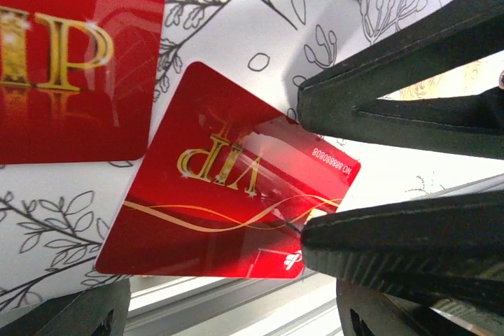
In the wrist camera image, the vertical offset of the red VIP credit card at (238, 174) from the gripper's pointing line is 0.034 m up.
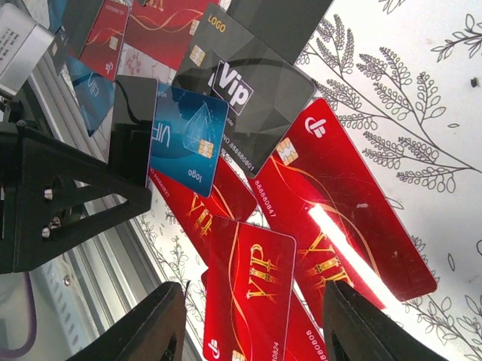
In the wrist camera image, the vertical offset of the black card at (233, 69) from the gripper's pointing line is 0.053 m up.
